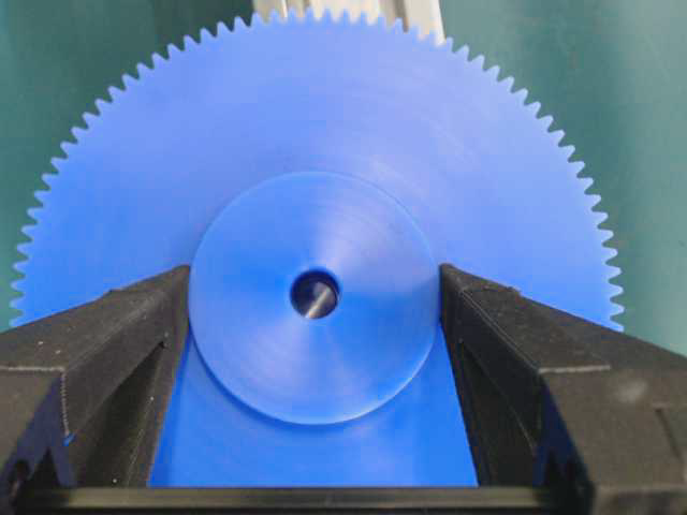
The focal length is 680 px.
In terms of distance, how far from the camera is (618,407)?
0.292 ft

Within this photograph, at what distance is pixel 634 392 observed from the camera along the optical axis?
9.0cm

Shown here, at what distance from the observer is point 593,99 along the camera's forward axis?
238mm

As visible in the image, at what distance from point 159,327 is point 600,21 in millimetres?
186

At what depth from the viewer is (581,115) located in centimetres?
23.9

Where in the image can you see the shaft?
[313,297]

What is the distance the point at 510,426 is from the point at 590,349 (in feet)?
0.105

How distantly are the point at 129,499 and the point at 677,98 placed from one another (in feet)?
0.736

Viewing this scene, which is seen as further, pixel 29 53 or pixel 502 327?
pixel 29 53

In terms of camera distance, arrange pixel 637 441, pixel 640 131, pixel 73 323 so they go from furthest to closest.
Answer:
pixel 640 131 → pixel 73 323 → pixel 637 441

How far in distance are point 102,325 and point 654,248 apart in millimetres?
196

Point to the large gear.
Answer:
[323,141]

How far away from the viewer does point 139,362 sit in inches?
5.17

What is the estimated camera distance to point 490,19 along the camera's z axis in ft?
0.789

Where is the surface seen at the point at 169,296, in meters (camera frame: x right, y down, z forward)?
(-0.034, 0.009, 0.144)

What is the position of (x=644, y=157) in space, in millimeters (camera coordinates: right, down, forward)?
(109, -33, 237)

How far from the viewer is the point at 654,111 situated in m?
0.235

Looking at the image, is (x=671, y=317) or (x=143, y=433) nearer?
(x=143, y=433)

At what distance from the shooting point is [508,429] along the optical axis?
0.430 ft
